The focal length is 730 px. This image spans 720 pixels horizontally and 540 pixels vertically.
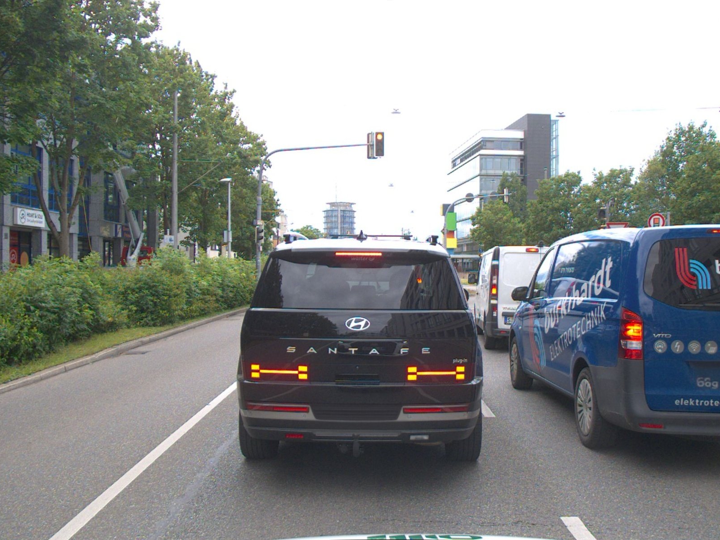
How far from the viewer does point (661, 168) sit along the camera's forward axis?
2388 inches

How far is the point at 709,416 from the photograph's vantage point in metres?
5.30

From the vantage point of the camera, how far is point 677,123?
2451 inches

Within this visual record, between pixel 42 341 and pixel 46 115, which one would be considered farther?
pixel 46 115

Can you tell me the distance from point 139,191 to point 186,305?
26.0 meters

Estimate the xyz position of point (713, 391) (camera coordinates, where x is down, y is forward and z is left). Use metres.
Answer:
(0.87, 5.36, -2.65)

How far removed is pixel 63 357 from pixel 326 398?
29.0ft

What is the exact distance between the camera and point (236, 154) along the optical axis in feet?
161

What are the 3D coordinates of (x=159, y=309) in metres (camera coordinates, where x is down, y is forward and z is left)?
(0.91, 17.85, 4.86)

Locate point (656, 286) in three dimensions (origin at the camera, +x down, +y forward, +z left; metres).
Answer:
(0.12, 5.42, -2.24)

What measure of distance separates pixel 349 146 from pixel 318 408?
2405 cm

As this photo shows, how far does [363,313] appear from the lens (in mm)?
4872

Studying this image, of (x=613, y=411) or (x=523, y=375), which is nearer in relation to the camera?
(x=613, y=411)

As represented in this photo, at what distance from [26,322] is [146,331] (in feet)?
16.8

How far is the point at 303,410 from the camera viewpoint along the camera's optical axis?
4.90 meters

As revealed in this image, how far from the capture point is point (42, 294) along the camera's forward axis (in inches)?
473

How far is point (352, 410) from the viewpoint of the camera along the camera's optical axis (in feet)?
16.1

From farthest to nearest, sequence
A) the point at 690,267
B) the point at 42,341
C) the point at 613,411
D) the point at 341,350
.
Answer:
the point at 42,341, the point at 613,411, the point at 690,267, the point at 341,350

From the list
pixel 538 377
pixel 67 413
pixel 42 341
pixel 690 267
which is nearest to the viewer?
pixel 690 267

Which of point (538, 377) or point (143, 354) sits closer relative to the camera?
point (538, 377)

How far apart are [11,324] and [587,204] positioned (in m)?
55.5

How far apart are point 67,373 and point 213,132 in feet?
121

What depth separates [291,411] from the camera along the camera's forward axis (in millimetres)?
4899
